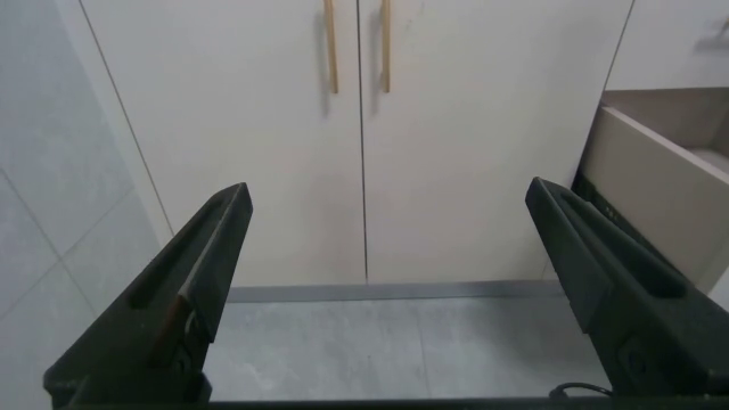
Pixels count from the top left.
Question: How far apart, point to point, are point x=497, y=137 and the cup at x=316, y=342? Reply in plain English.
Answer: I can't tell, because I don't see any cup.

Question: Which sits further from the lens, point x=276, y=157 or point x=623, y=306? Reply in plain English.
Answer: Comparing point x=276, y=157 and point x=623, y=306, the more distant object is point x=276, y=157.

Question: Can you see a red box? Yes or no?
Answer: no

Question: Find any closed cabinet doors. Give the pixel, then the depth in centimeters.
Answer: x=354, y=137, 66.4 cm

